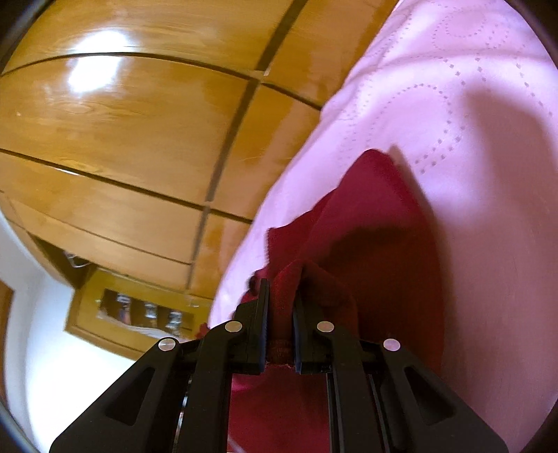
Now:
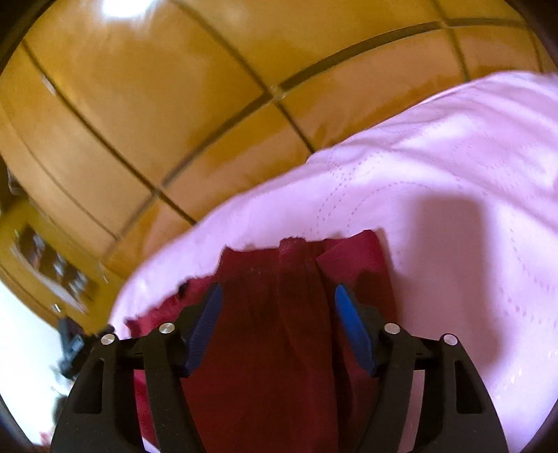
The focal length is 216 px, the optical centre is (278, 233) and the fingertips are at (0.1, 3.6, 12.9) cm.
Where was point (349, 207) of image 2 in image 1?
[363, 142]
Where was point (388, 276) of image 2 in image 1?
[414, 198]
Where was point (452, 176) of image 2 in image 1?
[440, 60]
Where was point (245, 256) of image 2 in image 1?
[287, 230]
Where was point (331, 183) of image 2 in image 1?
[342, 128]
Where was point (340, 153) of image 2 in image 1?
[340, 97]
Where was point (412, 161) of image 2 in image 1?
[399, 69]
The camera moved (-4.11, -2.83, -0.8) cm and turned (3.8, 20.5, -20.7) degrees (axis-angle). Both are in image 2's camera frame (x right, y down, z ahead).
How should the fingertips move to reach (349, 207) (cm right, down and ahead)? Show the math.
In image 1: (363, 142)
Lens distortion: too large to triangulate
Depth: about 23.3 cm
Right of the camera: about 8.0 cm
Down from the camera: about -2.9 cm
From the fingertips = (right, down, depth) - fingertips = (8.0, -2.9, 23.3) - (0.1, 3.6, 12.9) = (7.9, -6.5, 10.4) cm
If I closed now, would that point be between the fingertips? no
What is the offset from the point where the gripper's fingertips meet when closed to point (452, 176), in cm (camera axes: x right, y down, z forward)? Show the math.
In image 1: (440, 60)
Lens distortion: too large to triangulate
Depth: about 15.5 cm
Right of the camera: about 17.1 cm
Down from the camera: about -5.7 cm
From the fingertips = (right, down, depth) - fingertips = (17.1, -5.7, 15.5) - (0.1, 3.6, 12.9) = (17.0, -9.3, 2.6) cm
If I closed now, would that point be between the fingertips? no
